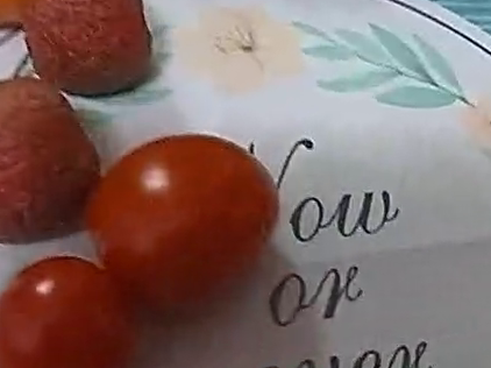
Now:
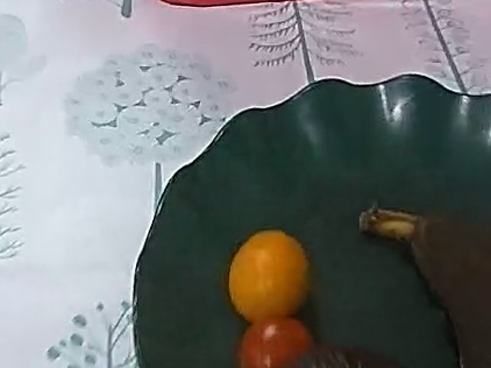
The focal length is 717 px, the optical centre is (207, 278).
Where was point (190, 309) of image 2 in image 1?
out of view
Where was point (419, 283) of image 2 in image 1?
out of view
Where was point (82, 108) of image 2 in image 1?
out of view
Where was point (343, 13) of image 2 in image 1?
out of view
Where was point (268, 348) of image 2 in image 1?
out of view
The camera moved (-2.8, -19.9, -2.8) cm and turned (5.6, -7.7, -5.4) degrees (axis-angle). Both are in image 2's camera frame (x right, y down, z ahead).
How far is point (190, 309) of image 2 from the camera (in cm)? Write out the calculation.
In image 1: out of view, so can't triangulate
Depth by eye ≈ 27.6 cm
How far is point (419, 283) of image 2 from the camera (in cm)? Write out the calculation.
In image 1: out of view, so can't triangulate
Depth by eye ≈ 29.5 cm
